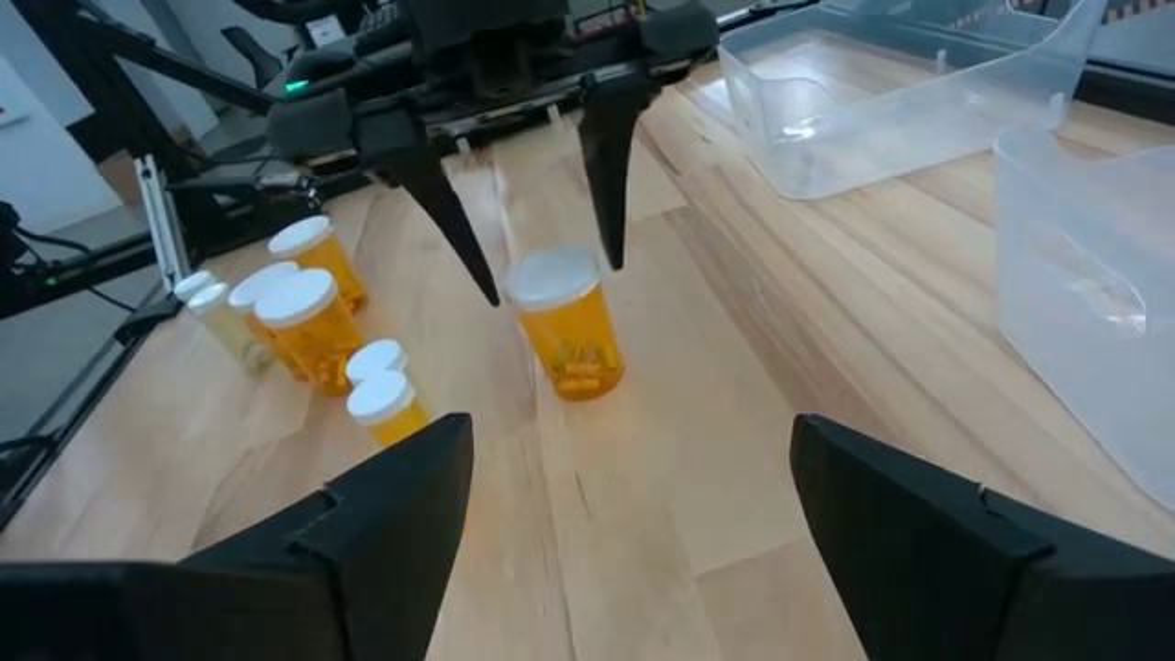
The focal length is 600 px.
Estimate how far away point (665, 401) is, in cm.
28.0
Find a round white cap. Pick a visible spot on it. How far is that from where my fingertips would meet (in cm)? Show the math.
Where the fingertips would meet: pixel (643, 435), depth ≈ 10.9 cm
Round white cap: pixel (303, 235), depth ≈ 40.5 cm
Ahead = object depth - fingertip depth = 40.5 - 10.9 = 29.6 cm
Right of the fingertips ≈ -20.2 cm
Down from the fingertips ≈ -8.5 cm
Distance = sqrt(ahead^2 + right^2 + down^2) = sqrt(29.6^2 + (-20.2)^2 + (-8.5)^2) = 36.8 cm
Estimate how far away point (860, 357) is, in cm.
26.5
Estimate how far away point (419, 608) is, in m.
0.081
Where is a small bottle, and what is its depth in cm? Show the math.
Location: (226, 327)
Edges: (203, 291), (257, 372)
Apparent size = sqrt((257 - 203)^2 + (372 - 291)^2) = 97 px
Physical size ≈ 6.5 cm
Distance = focal length * physical size / apparent size = 600 * 6.5 / 97 = 40.2 cm
